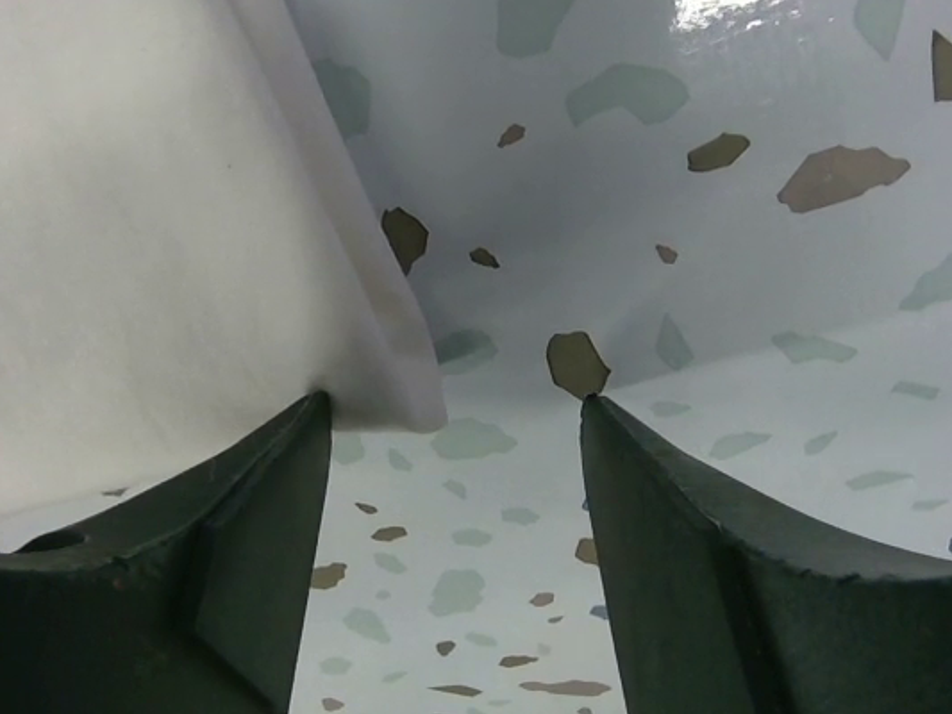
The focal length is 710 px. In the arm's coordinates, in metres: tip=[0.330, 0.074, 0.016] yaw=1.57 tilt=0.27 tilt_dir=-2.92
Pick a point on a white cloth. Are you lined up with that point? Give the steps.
White cloth: at (131, 247)
Going straight down, the gripper lands at: (457, 383)
Offset right in the picture ~ -0.063 m
Offset up in the picture ~ 0.036 m
Picture right, in the arm's axes = (cos(yaw), sin(yaw)) = (cos(1.57), sin(1.57)) = (0.001, 1.000)
Picture up, in the arm's axes = (-sin(yaw), cos(yaw)) = (-1.000, 0.001)
Move = offset right * picture right + offset up * picture up = -0.063 * (0.001, 1.000) + 0.036 * (-1.000, 0.001) = (-0.036, -0.063) m
Goal = tip + move = (0.330, 0.074) + (-0.036, -0.063) = (0.294, 0.011) m
Length of the move = sqrt((-0.036)**2 + (-0.063)**2) = 0.073 m
Lined up (within 0.02 m)? 0.073 >= 0.02, so no
